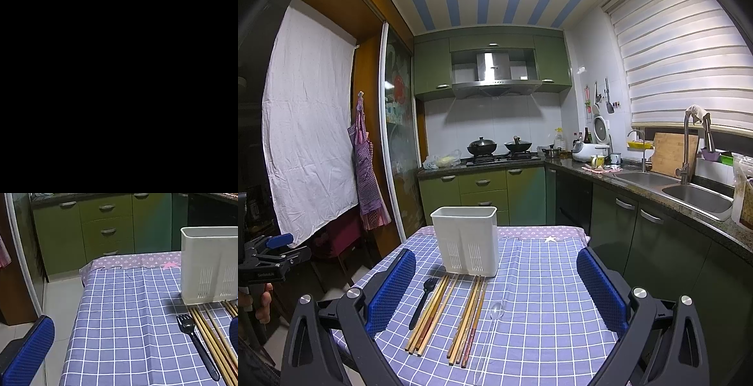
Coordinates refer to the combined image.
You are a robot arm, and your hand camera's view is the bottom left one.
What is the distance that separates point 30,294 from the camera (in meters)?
1.323

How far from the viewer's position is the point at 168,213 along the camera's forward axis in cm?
189.3

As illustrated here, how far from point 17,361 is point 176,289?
45.9cm

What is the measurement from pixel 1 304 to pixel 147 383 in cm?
141.1

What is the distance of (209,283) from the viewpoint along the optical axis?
0.409 metres

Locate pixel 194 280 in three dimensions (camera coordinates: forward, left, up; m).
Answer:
(0.408, -0.151, 0.016)

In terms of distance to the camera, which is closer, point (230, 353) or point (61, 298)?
point (230, 353)

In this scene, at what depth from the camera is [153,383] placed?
0.982 feet

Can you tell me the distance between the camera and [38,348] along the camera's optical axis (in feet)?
0.341

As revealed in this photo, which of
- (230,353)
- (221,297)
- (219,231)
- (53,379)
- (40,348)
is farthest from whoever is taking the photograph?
(53,379)

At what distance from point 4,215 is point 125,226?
3.627 feet

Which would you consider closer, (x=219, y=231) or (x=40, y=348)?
(x=40, y=348)

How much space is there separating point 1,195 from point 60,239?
0.810 meters

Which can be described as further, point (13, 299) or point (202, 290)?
point (13, 299)

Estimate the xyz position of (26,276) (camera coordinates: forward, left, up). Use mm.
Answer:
(1255, 594, 67)

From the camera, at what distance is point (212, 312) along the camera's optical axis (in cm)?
41.3

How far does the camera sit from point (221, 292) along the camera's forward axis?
422 millimetres

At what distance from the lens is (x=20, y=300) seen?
139.7cm

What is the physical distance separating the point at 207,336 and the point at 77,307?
4.612ft

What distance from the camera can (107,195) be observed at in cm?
167.1

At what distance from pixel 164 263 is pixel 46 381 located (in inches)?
37.97

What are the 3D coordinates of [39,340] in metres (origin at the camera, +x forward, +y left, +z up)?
(0.105, 0.042, -0.028)

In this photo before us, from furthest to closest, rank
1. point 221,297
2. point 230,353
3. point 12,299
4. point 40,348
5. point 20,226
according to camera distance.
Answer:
point 12,299 > point 20,226 > point 221,297 > point 230,353 > point 40,348
